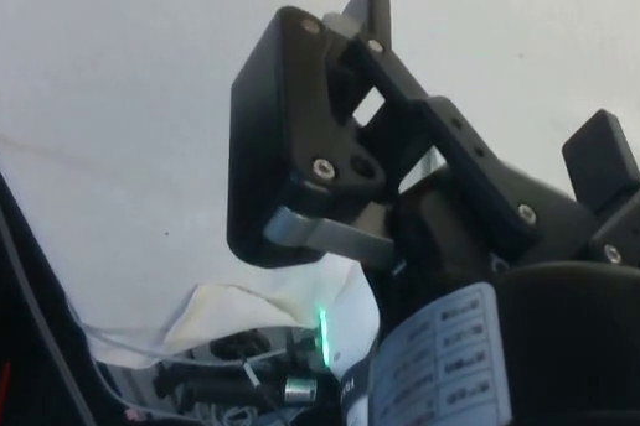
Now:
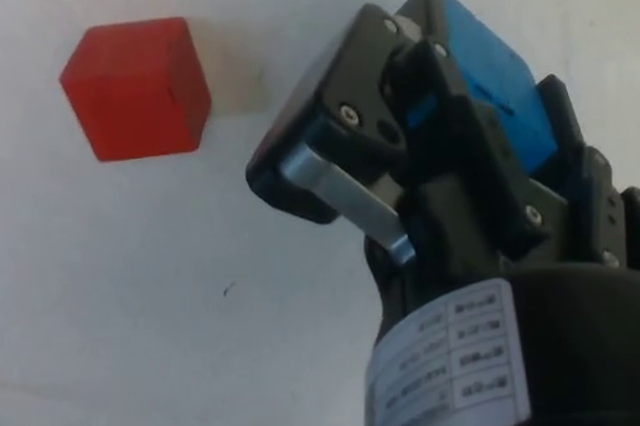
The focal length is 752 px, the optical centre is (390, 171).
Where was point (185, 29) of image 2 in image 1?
out of view
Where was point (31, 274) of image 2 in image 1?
[92, 48]
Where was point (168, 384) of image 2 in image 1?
[179, 163]
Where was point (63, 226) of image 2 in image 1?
[132, 8]
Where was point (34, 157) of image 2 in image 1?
out of view
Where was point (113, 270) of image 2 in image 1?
[162, 53]
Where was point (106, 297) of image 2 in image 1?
[149, 77]
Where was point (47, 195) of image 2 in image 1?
out of view
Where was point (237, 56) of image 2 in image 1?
out of view
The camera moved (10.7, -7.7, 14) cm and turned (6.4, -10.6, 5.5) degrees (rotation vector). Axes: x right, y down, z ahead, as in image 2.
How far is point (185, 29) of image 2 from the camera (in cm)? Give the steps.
Match in image 1: out of view, so can't triangulate
Depth by eye ≈ 37.7 cm
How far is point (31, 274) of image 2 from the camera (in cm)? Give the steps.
Match in image 1: (92, 48)
Lens distortion: small
Corrected for the turn = (92, 48) rotated by (-6.4, 10.6, -5.5) degrees = (240, 158)
Parallax in x = 240 - 31 = 209 px
Pixels from centre = 240 - 390 = -150 px
Depth = (focal length × move right - pixels from centre × move ahead) / parallax = (752 × 10.7 - (-150) × 14) / 209 = (8046.4 - (-2100)) / 209 = 10146.4 / 209 = 48.5 cm
